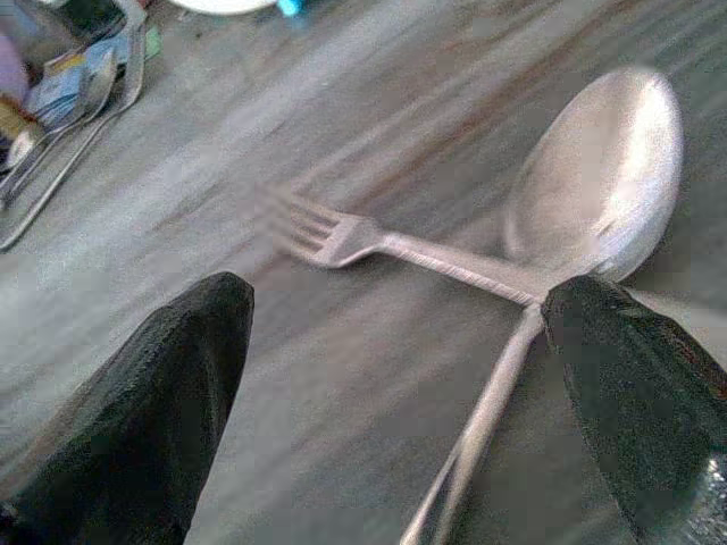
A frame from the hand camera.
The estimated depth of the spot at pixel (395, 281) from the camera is 6 inches.
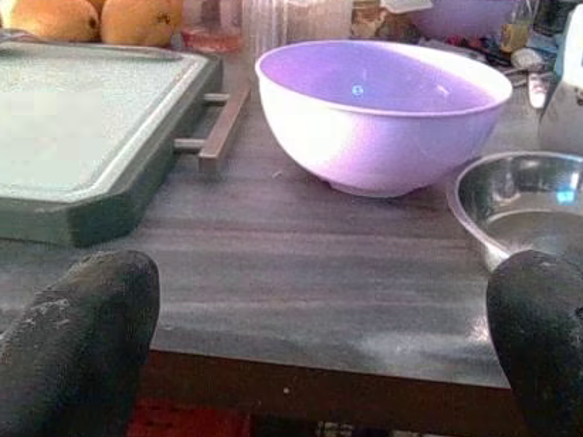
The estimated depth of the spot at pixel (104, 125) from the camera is 14 inches.
